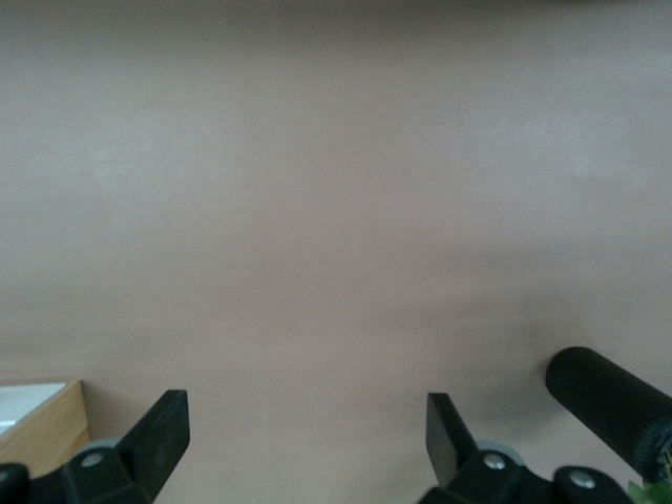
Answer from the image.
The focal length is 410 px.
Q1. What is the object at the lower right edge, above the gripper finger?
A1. a black textured cylinder

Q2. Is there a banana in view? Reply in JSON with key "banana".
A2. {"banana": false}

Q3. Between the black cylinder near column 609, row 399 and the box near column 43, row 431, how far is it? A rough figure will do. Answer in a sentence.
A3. That's roughly 73 centimeters.

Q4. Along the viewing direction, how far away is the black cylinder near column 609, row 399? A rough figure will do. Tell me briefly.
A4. Looks like 52 centimeters.

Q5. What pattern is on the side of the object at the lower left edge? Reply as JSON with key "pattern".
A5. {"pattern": "wood grain"}

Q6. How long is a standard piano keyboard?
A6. A standard 88-key piano keyboard is about 1.2 metres long.

